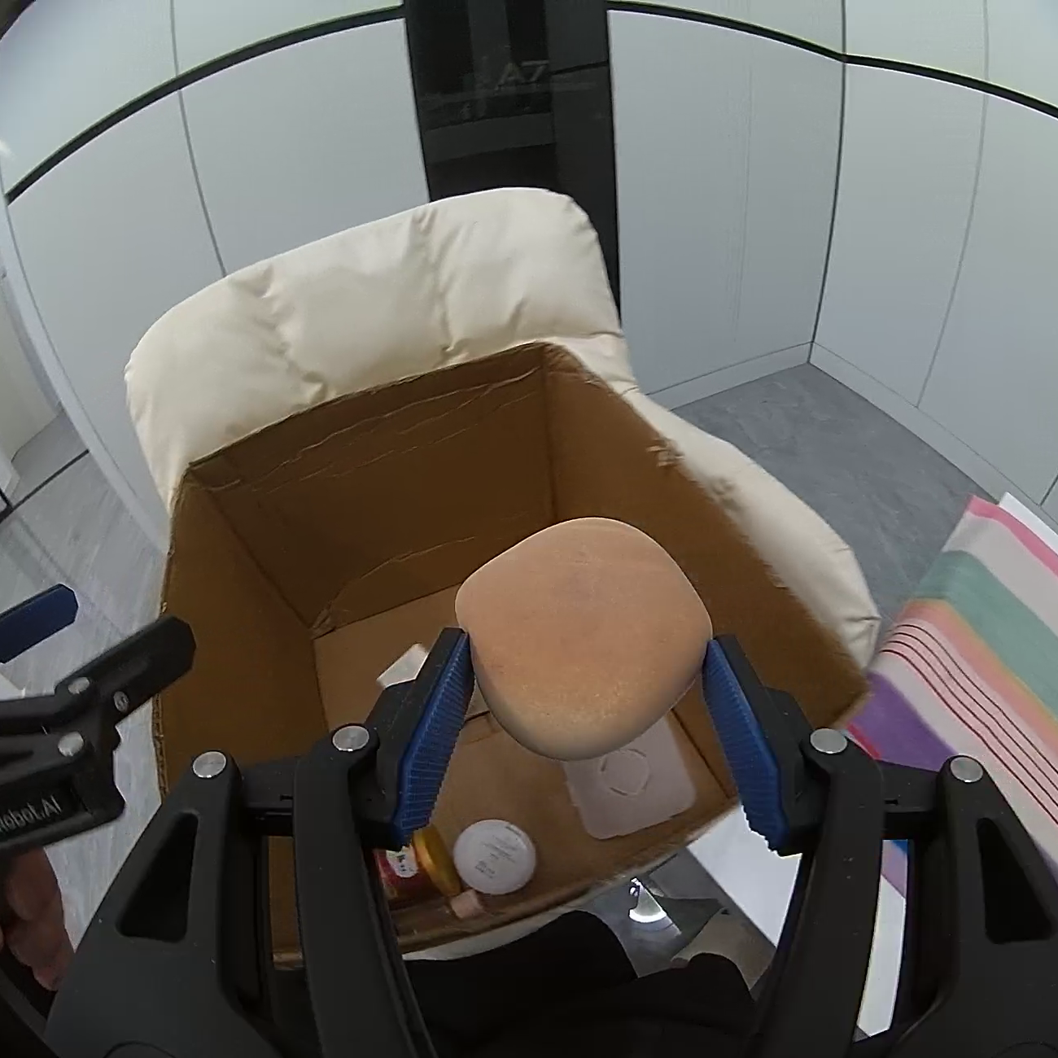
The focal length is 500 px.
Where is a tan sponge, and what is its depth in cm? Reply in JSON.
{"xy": [588, 630], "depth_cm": 11.4}
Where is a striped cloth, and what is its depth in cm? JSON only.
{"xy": [990, 648], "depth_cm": 32.2}
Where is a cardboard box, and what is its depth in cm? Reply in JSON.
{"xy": [325, 541], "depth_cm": 36.4}
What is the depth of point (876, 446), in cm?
120.5
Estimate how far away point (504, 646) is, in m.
0.114
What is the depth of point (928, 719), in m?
0.292
